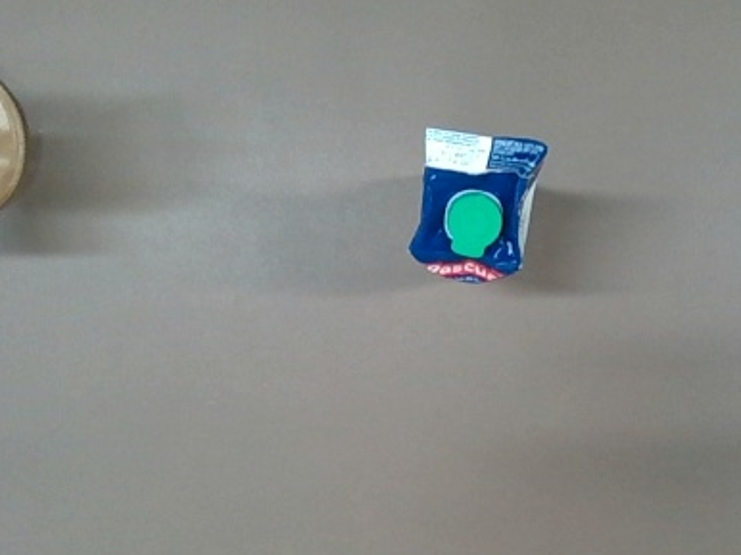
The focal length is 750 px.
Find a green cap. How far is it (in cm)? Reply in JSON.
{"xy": [475, 212], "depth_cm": 41.3}
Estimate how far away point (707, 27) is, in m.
0.58
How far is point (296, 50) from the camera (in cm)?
58.1
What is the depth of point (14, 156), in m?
0.58
